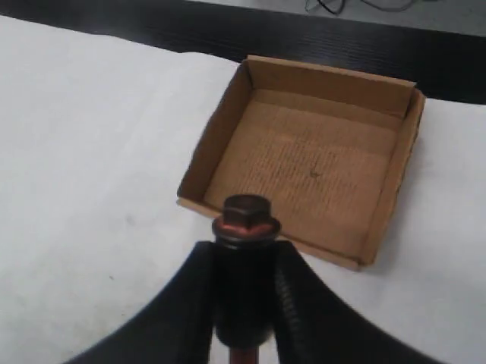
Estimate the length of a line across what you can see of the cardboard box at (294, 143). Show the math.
True size ≈ 16.6 cm
Edge pixels: (214, 113), (400, 183)
Size in the image = √((400 - 214)² + (183 - 113)²) = 199 px
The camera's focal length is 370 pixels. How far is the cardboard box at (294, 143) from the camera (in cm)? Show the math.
Depth = focal length · true size / size in the image = 370 · 16.6 / 199 = 30.9 cm
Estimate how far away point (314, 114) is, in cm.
35.2
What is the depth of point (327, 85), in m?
0.337
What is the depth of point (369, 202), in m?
0.308
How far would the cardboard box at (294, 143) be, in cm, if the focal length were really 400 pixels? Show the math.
Depth = focal length · true size / size in the image = 400 · 16.6 / 199 = 33.4 cm
